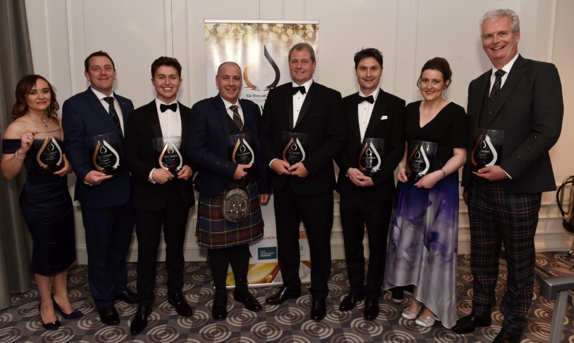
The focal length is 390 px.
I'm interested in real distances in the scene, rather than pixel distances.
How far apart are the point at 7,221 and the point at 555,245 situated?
552 cm

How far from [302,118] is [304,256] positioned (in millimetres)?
1400

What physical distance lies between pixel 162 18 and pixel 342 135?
7.33 ft

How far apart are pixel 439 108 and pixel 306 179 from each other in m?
1.04

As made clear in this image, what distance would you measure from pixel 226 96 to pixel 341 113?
2.78 feet

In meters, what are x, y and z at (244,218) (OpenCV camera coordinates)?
(-0.32, 0.35, 2.97)

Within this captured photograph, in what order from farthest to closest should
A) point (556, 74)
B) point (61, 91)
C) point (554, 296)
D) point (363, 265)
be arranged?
point (61, 91) > point (363, 265) > point (556, 74) > point (554, 296)

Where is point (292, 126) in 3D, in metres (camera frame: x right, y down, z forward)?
(0.04, -0.33, 2.90)

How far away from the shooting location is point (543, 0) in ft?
13.1

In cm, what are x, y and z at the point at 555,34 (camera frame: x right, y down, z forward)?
(279, -142, 410)

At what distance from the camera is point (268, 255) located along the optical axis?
3.57 meters

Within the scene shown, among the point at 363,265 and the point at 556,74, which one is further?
the point at 363,265

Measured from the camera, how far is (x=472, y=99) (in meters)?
2.76

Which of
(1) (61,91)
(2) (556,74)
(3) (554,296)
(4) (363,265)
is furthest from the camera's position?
(1) (61,91)

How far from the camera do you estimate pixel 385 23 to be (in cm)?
401

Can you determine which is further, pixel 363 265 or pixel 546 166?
pixel 363 265

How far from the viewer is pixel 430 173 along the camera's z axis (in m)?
2.66

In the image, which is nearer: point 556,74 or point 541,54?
point 556,74

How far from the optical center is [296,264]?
321 centimetres

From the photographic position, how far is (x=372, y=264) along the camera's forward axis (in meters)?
3.04

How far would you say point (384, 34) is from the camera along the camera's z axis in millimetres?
4027

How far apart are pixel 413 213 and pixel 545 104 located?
3.48 ft

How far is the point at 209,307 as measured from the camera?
10.5 feet
